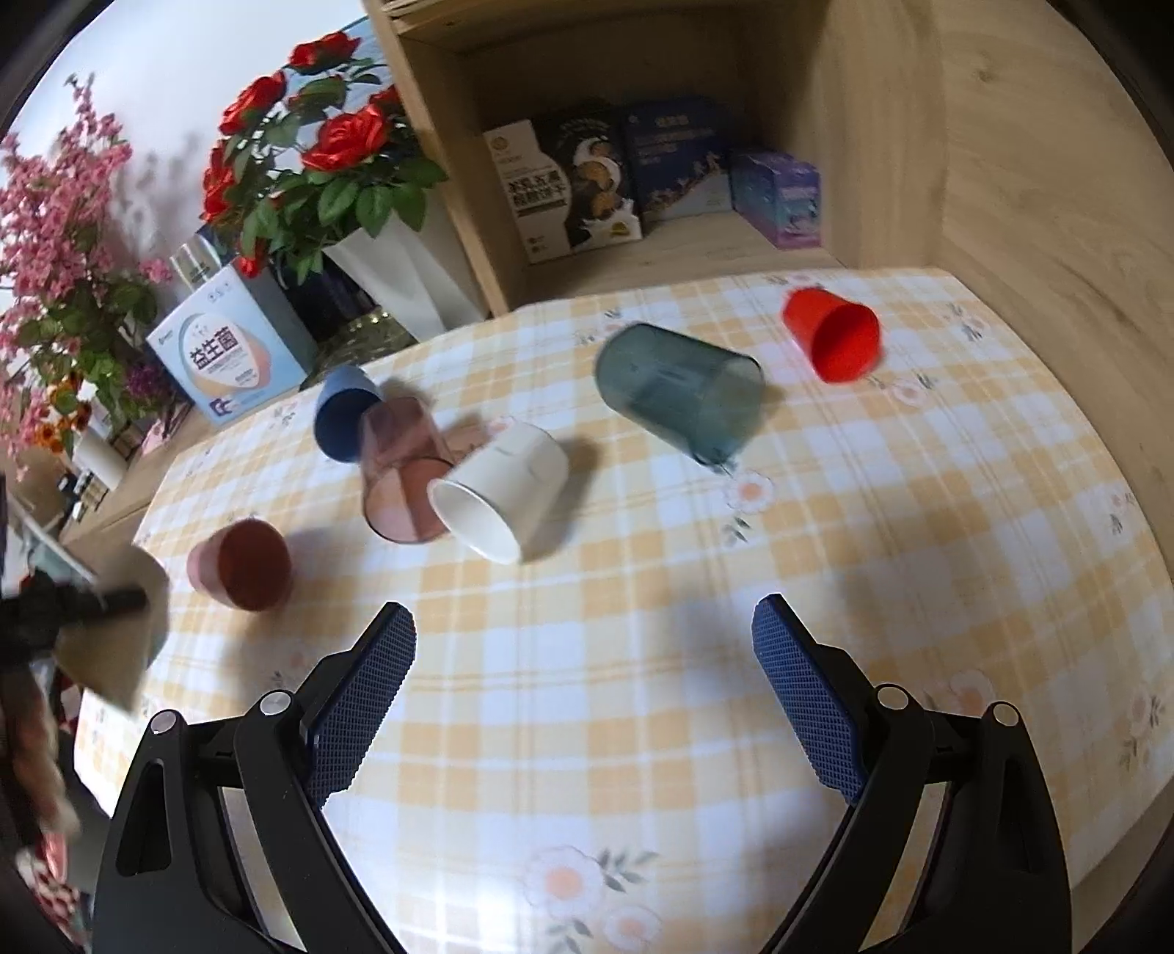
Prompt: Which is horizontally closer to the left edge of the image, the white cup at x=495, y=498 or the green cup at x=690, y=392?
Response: The white cup.

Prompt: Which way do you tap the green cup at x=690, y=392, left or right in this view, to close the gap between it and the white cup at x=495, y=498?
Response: Left.

